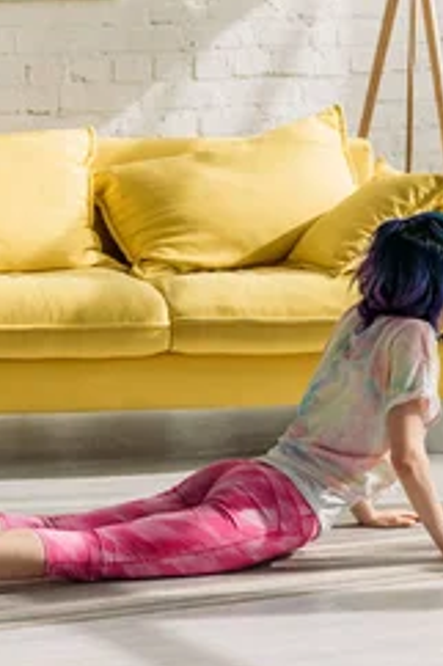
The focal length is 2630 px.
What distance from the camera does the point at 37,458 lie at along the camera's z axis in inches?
276

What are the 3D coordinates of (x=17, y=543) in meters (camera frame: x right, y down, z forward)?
(-0.41, 0.42, 5.26)

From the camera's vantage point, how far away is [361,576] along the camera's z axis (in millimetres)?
5567

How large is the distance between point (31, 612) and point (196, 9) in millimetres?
3417

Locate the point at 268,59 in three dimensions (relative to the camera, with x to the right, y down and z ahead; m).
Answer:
(0.15, -0.88, 8.41)

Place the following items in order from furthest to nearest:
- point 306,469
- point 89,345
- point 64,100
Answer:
point 64,100 > point 89,345 > point 306,469

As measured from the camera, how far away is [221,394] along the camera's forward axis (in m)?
6.87

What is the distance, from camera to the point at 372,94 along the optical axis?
818cm

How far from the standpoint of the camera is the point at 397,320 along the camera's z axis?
556cm

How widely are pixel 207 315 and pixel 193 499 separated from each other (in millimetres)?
1234

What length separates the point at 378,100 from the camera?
8.61m

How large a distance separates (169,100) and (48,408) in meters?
1.78

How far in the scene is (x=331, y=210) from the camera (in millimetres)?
7266

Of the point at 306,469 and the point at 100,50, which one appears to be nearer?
the point at 306,469

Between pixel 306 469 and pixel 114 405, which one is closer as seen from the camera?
pixel 306 469

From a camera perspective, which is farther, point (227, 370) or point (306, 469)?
point (227, 370)

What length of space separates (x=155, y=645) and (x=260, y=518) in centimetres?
59

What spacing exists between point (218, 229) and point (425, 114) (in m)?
1.69

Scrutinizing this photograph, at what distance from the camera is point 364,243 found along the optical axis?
281 inches

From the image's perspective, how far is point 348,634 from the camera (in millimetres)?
5108

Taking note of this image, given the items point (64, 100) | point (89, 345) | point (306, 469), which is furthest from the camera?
point (64, 100)

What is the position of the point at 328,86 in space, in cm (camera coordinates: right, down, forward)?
(35, -80, 850)

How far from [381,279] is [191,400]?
4.49ft
